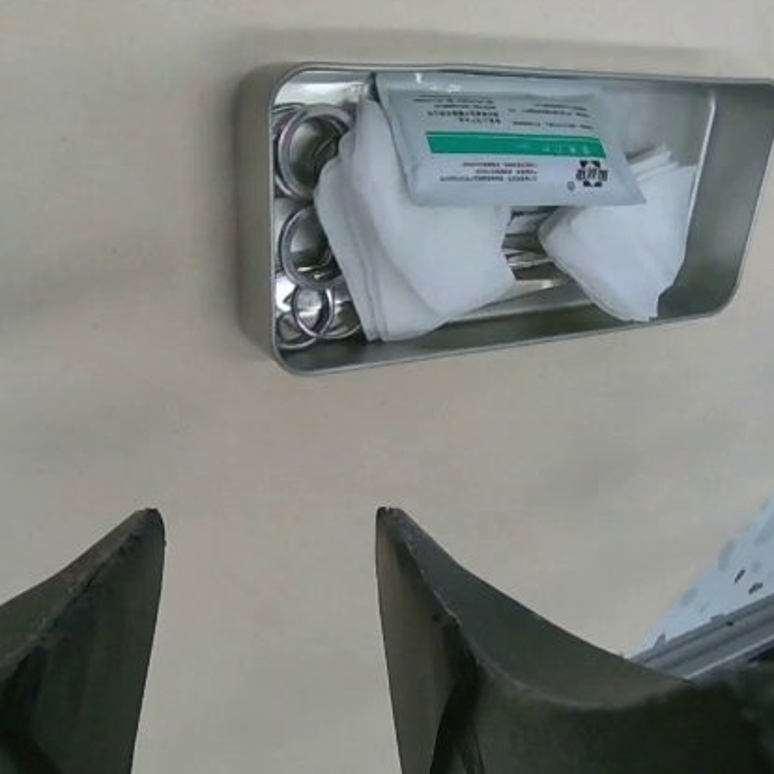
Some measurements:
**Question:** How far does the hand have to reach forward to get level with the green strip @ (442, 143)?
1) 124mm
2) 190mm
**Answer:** 1)

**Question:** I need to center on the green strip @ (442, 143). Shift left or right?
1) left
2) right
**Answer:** 2)

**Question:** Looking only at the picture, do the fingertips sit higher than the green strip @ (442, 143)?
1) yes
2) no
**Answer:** 2)

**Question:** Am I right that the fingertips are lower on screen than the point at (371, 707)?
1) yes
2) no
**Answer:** 2)

